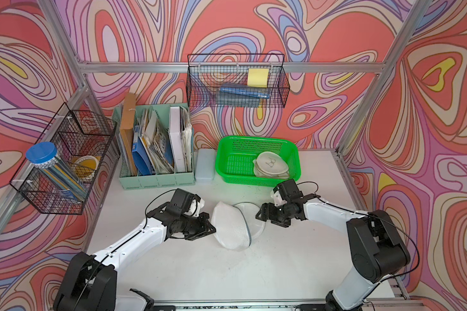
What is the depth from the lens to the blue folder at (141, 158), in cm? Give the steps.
True span ≈ 16.0 cm
Edge pixels: (134, 141), (148, 175)
Span in pixels = √((148 - 134)² + (175 - 141)²) = 37 px
Focal length ≈ 230 px
Depth = focal length × true span / span in pixels = 230 × 16.0 / 37 = 99.5 cm
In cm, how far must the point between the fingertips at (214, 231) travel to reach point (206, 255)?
12.2
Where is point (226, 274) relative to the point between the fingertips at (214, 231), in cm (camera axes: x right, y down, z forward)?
4.1, 15.7, 0.7
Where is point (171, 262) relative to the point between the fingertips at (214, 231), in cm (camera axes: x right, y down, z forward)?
-16.1, 12.2, 3.1
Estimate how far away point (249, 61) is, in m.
0.923
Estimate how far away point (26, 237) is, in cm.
68.6
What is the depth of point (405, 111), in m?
0.833
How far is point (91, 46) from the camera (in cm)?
86.1
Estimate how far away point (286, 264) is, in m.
0.868
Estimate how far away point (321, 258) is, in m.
0.861
